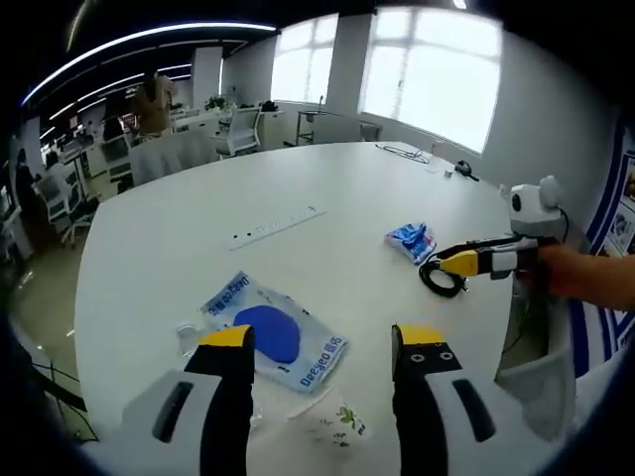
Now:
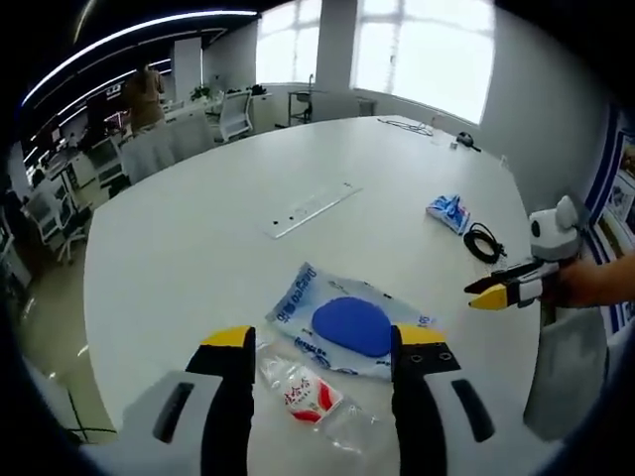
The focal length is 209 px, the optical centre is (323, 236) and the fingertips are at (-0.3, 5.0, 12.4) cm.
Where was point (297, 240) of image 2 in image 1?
[248, 254]
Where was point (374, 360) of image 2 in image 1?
[277, 365]
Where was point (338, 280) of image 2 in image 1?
[267, 291]
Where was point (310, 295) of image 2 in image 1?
[239, 298]
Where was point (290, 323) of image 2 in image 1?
[218, 317]
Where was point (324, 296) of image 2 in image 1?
[250, 301]
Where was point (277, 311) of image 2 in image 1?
[208, 306]
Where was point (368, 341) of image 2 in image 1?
[276, 347]
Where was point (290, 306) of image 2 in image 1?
[220, 304]
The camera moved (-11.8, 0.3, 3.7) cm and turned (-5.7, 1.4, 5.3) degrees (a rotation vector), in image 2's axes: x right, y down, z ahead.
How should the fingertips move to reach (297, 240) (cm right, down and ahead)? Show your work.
Same point in image 1: (248, 254)
Lens distortion: too large to triangulate
Estimated depth ~ 37.8 cm
Right of the camera = (x - centre x) * depth / focal length = (297 - 323) * 37.8 / 209 = -4.7 cm
Down from the camera = (y - centre y) * depth / focal length = (240 - 236) * 37.8 / 209 = 0.7 cm
Offset = (right, down, depth) - fingertips = (-4.7, 0.7, 37.8) - (-0.3, 5.0, 12.4) = (-4.4, -4.3, 25.4) cm
Would closing now pinch that exact spot? no
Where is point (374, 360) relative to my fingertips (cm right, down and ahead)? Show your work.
Same point in image 1: (277, 365)
Lens distortion: too large to triangulate
Estimated depth ~ 22.3 cm
Right of the camera ~ 6.4 cm
Down from the camera ~ 15.6 cm
Offset = (right, down, depth) - fingertips = (6.4, 15.6, 22.3) - (-0.3, 5.0, 12.4) = (6.7, 10.6, 9.9) cm
Would closing now pinch that exact spot? no
